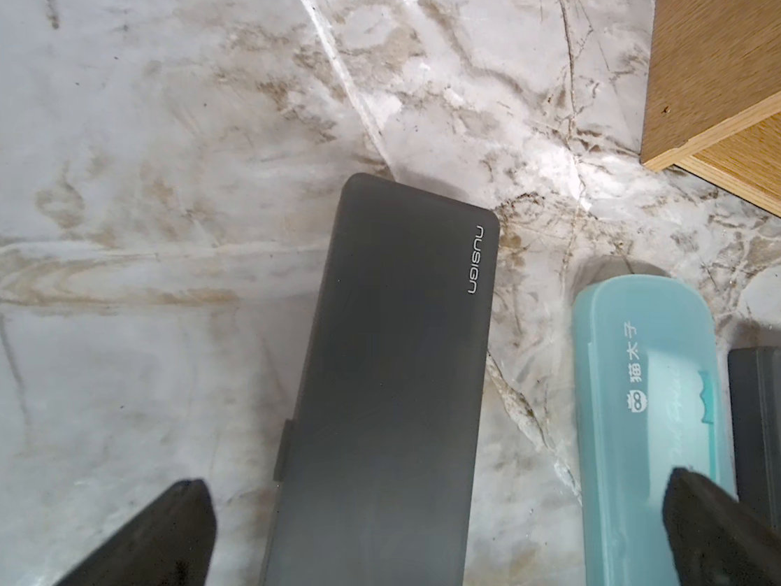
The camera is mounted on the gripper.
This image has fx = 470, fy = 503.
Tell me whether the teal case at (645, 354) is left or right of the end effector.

right

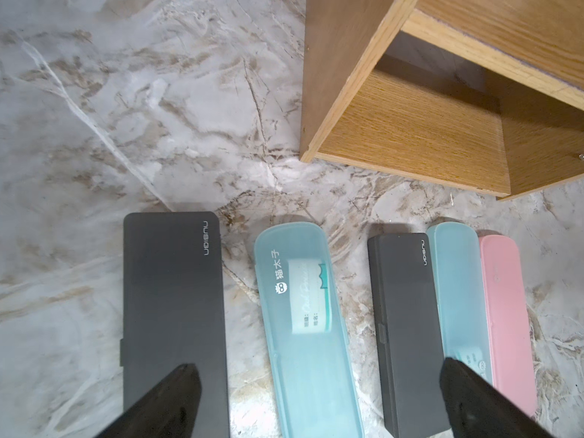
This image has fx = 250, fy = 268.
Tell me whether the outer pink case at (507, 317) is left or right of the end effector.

right

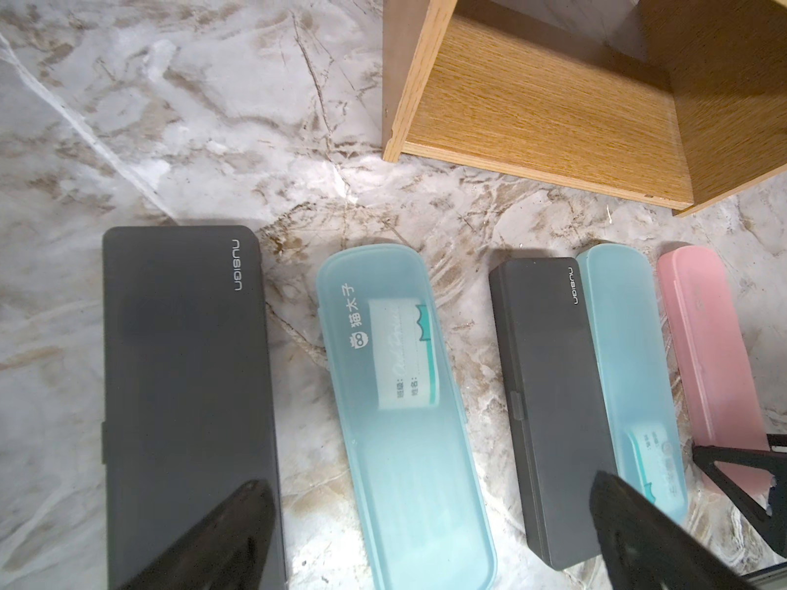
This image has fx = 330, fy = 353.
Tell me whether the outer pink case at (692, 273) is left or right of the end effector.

right

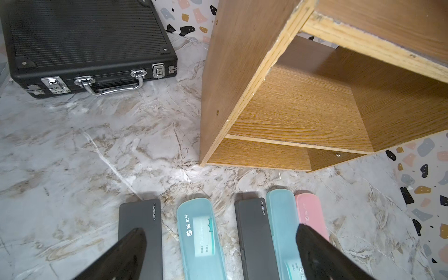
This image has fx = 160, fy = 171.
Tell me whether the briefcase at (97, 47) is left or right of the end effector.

left

